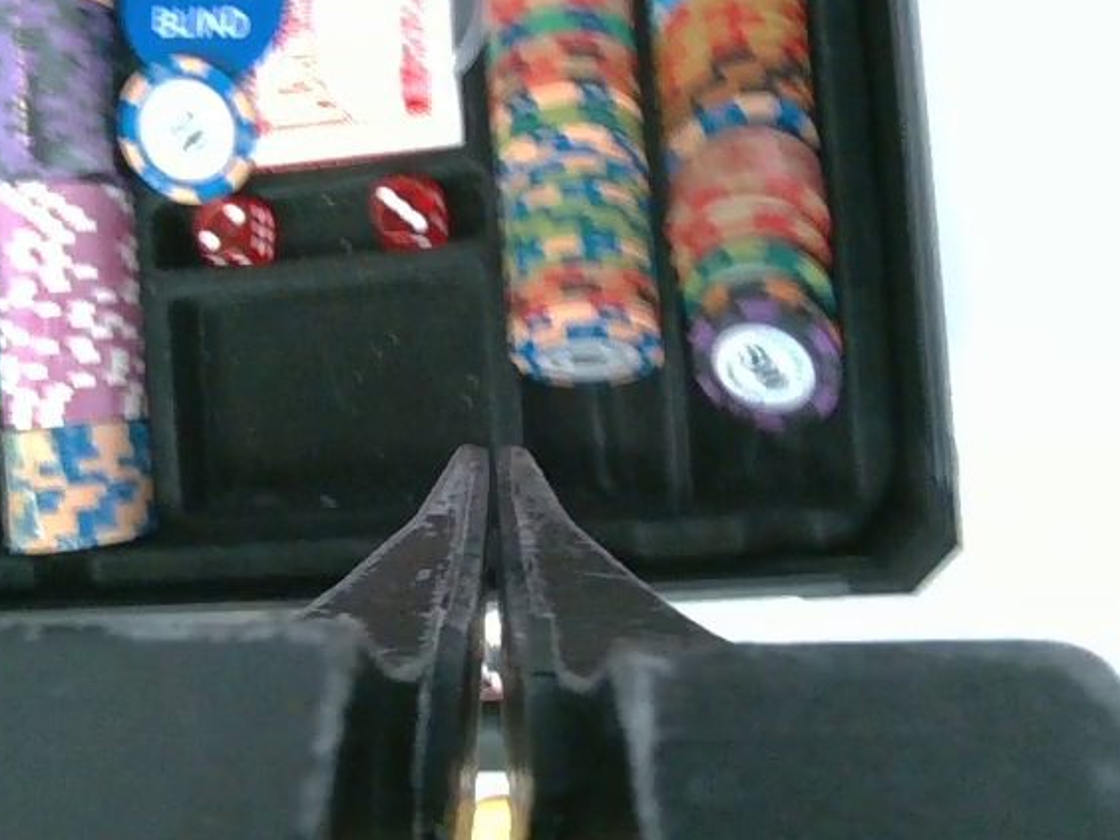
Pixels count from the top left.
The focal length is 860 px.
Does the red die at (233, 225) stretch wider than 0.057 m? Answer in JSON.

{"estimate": false}

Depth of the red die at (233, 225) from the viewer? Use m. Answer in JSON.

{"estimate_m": 0.252}

